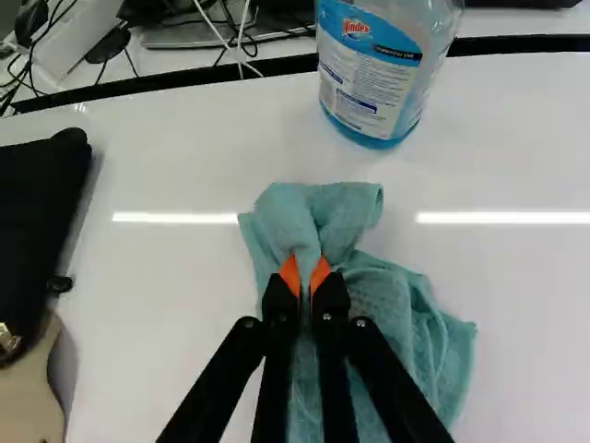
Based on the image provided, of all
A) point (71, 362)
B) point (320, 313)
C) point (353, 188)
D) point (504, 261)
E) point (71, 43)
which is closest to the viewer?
point (320, 313)

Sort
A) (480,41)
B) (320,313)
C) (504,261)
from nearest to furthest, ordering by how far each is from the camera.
(320,313) → (504,261) → (480,41)

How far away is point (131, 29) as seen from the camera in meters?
0.375

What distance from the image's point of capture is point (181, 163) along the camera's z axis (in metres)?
0.275

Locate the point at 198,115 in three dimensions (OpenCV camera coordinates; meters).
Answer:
(-0.140, -0.154, 0.295)

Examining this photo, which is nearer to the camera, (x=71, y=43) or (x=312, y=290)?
(x=312, y=290)

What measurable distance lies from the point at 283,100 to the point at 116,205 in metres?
0.247

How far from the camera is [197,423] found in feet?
0.261

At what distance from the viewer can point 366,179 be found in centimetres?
23.5

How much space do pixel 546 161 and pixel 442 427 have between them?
277 mm

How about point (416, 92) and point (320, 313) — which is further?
point (416, 92)

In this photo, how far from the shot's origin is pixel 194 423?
79mm

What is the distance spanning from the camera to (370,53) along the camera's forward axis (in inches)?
6.22

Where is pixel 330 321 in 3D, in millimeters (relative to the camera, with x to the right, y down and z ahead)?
(15, 50, 121)

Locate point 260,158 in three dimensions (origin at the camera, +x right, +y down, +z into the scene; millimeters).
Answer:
(-50, -85, 261)

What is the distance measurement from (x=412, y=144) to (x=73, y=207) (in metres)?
0.407

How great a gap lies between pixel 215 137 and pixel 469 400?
1.197 feet

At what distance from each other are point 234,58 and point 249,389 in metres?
0.408

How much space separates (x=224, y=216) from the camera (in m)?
0.244

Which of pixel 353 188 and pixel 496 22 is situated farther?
pixel 496 22

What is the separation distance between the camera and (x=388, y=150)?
0.242 metres

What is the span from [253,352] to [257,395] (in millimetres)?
102

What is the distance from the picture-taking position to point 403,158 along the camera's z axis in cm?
23.7
